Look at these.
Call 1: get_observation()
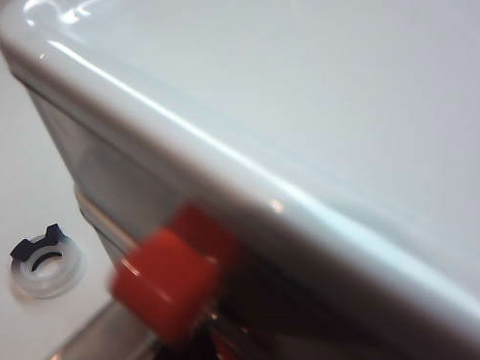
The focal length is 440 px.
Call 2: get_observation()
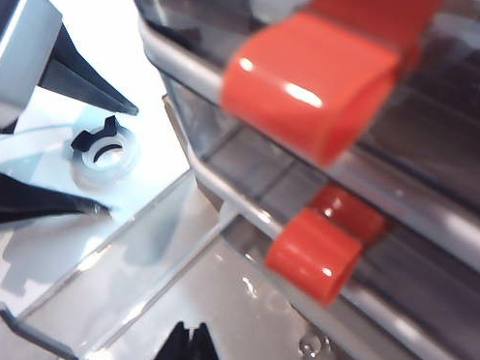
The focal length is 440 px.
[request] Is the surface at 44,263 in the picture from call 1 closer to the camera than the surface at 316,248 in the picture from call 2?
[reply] No.
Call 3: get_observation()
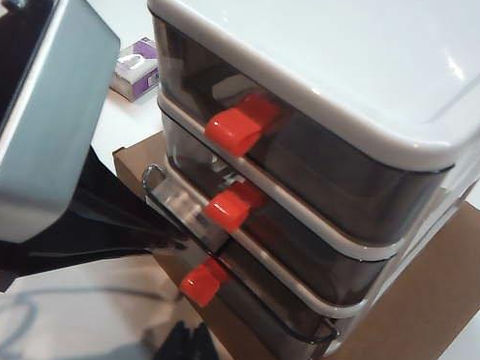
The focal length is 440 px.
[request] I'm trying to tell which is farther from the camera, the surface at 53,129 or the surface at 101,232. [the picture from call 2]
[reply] The surface at 53,129.
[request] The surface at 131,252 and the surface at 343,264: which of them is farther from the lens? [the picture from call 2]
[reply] The surface at 131,252.
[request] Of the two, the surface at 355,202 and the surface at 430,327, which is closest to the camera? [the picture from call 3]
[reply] The surface at 355,202.
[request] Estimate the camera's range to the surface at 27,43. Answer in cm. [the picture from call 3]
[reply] 11.6 cm.
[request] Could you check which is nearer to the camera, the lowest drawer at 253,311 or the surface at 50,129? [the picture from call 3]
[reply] The surface at 50,129.
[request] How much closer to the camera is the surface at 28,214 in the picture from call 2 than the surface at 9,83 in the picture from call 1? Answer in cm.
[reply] 24.2 cm.
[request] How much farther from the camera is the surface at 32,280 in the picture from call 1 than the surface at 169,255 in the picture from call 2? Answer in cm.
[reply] 5.0 cm.
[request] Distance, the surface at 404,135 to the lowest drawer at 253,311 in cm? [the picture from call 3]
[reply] 13.3 cm.
